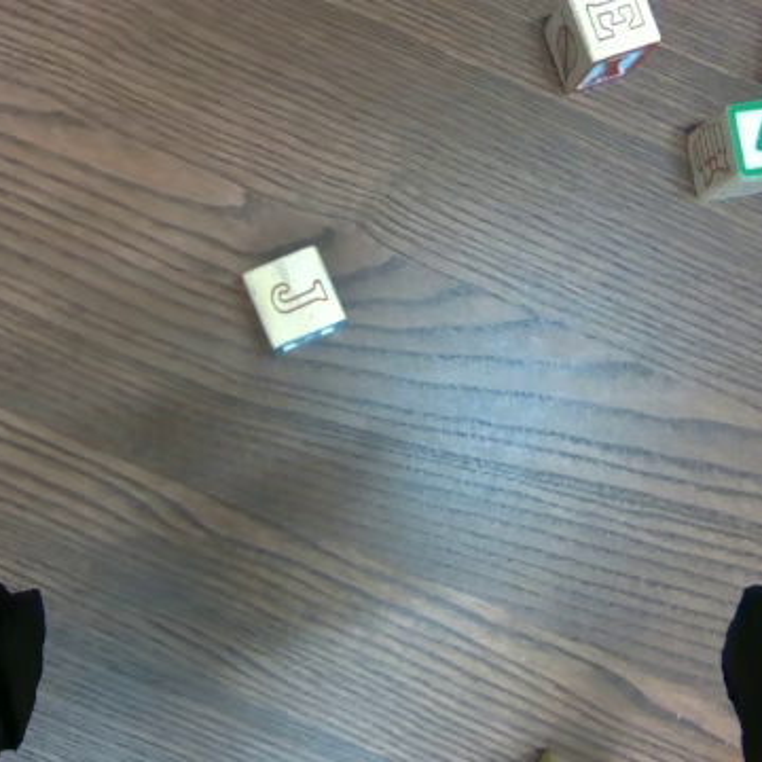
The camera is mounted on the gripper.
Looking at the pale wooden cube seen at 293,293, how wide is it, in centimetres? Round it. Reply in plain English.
I'd estimate 3 centimeters.
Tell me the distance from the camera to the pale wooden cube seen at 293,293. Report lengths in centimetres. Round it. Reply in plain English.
26 centimeters from the camera.
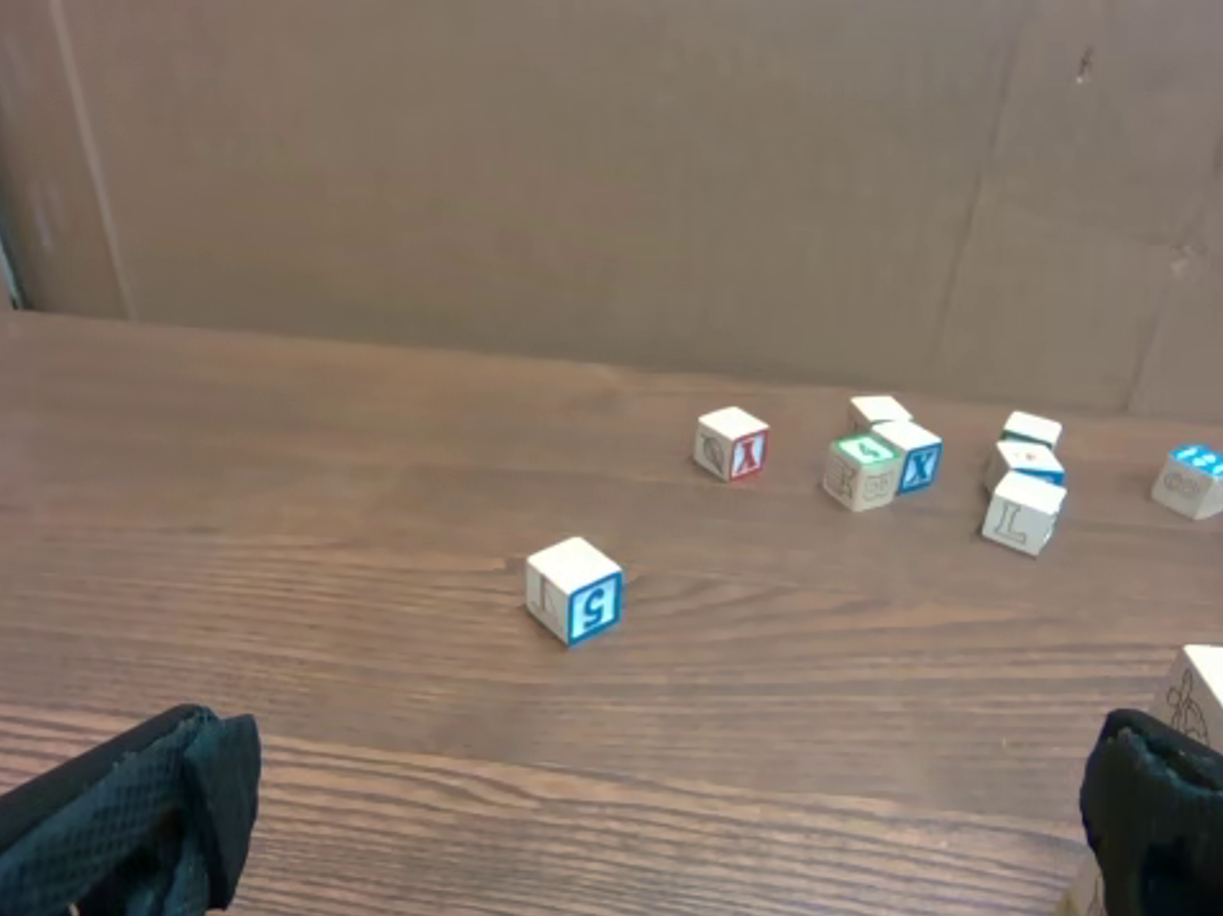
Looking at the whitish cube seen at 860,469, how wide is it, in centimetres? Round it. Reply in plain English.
I'd estimate 4 centimeters.
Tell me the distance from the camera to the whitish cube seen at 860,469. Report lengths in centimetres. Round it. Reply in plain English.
45 centimeters from the camera.
